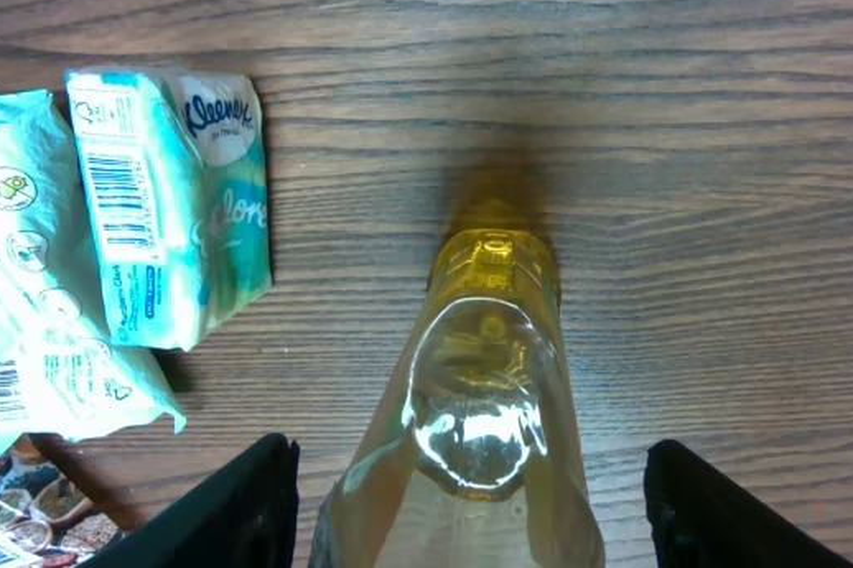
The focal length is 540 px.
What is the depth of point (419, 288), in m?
0.19
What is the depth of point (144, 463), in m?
0.23
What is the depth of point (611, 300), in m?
0.19
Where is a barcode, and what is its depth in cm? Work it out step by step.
Pixel: (119, 181)
Opposite edges: (115, 153), (131, 261)
Span in pixels = √((131 - 115)² + (261 - 153)²) = 109 px
True span ≈ 2.8 cm
Depth = focal length × true span / span in pixels = 540 × 2.8 / 109 = 13.9 cm
